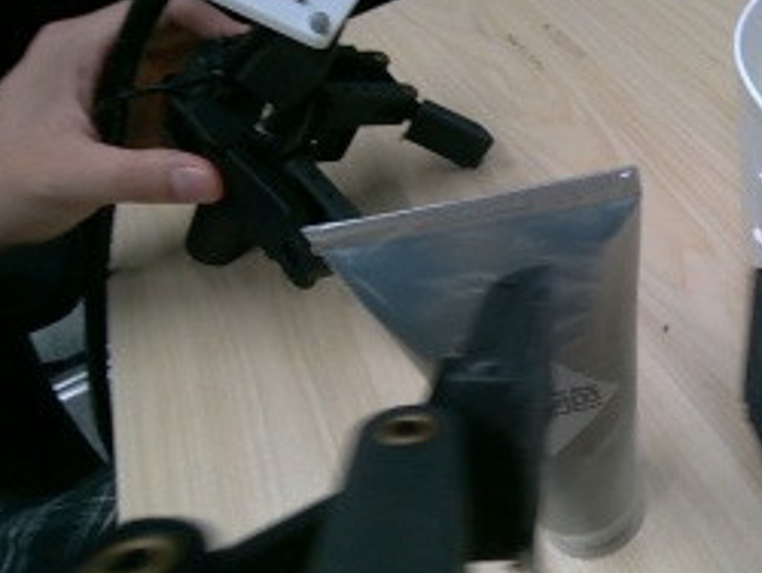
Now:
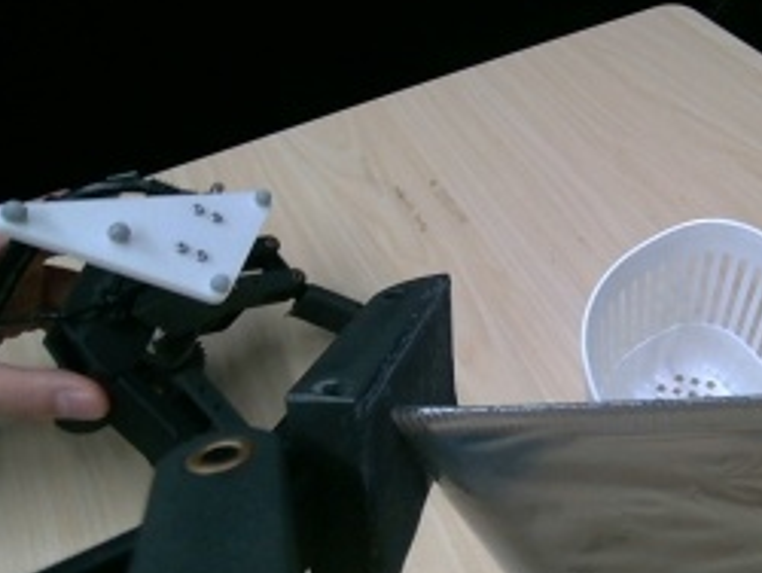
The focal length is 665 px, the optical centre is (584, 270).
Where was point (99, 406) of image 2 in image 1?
[213, 187]
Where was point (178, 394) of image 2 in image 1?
[289, 180]
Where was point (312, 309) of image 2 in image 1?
[427, 129]
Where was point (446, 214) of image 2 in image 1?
[562, 52]
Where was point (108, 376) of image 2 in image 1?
[218, 150]
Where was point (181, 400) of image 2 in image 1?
[293, 188]
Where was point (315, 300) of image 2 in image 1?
[430, 116]
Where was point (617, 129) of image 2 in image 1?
out of view
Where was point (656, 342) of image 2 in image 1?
out of view
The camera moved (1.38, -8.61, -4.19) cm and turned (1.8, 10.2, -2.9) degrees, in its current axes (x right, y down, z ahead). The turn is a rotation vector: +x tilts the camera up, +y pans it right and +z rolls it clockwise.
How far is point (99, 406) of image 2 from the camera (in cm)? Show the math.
Match in image 1: (213, 187)
Lens distortion: small
Without the rotation = (213, 187) rotated by (-1.8, -10.2, 2.9) degrees = (46, 175)
Shift in y = 175 - 406 = -231 px
Pixels from centre = 175 - 270 = -95 px
Depth = (focal length · move down - pixels from centre · move ahead) / shift = (665 · (-8.61) - (-95) · (-4.19)) / (-231) = (-5725.65 - 398.05) / (-231) = -6123.7 / (-231) = 26.5 cm
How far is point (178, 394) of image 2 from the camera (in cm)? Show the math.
Match in image 1: (289, 180)
Lens distortion: small
Without the rotation = (289, 180) rotated by (-1.8, -10.2, 2.9) degrees = (140, 174)
Shift in y = 174 - 394 = -220 px
Pixels from centre = 174 - 270 = -96 px
Depth = (focal length · move down - pixels from centre · move ahead) / shift = (665 · (-8.61) - (-96) · (-4.19)) / (-220) = (-5725.65 - 402.24) / (-220) = -6127.89 / (-220) = 27.9 cm
